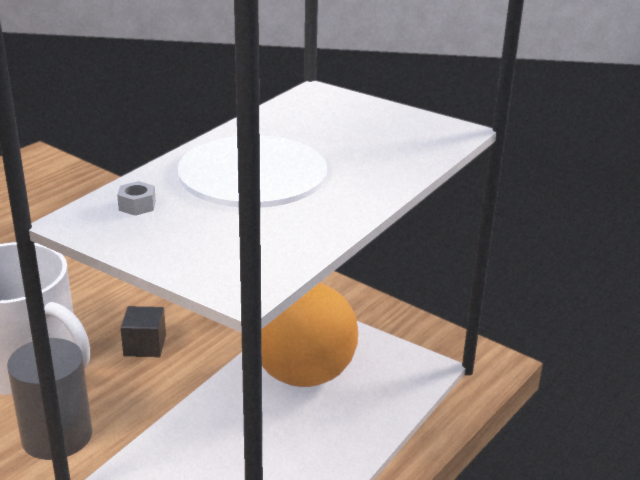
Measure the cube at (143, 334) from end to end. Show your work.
Actual span ~ 3.9 cm
Edges: (143, 306), (143, 356)
Span in pixels = 356 - 306 = 50 px
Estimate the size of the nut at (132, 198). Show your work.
Actual span ~ 2.0 cm
Edges: (118, 200), (154, 196)
Span in pixels = sqrt((154 - 118)**2 + (200 - 196)**2) = 36 px
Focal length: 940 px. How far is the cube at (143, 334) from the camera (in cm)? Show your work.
Depth = focal length * actual span / span in pixels = 940 * 3.9 / 50 = 73.3 cm
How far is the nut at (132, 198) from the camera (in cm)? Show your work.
Depth = focal length * actual span / span in pixels = 940 * 2.0 / 36 = 52.2 cm
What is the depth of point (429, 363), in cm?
73.2
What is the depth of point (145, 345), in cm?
73.3
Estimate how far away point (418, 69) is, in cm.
370.2
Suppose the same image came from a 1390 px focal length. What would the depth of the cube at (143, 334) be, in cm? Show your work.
Depth = focal length * actual span / span in pixels = 1390 * 3.9 / 50 = 108.4 cm
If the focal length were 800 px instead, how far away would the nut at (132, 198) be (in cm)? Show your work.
Depth = focal length * actual span / span in pixels = 800 * 2.0 / 36 = 44.4 cm
